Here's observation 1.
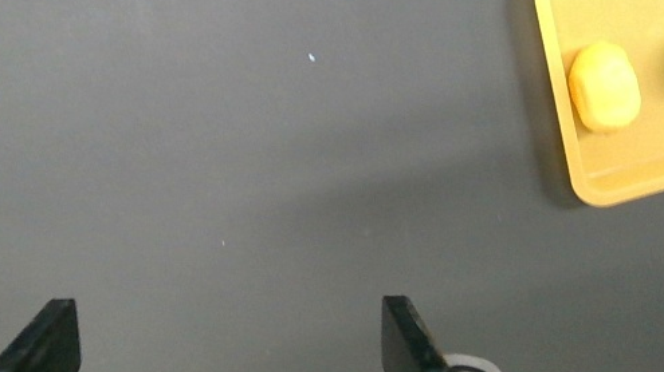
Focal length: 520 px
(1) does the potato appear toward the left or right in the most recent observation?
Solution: right
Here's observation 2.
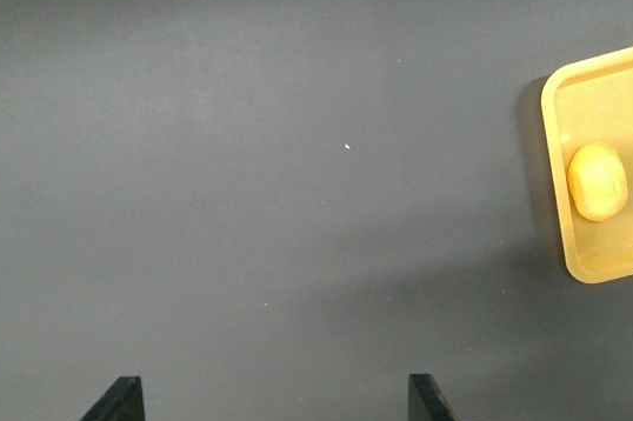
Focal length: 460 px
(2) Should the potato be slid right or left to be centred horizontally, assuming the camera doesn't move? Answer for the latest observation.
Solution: left
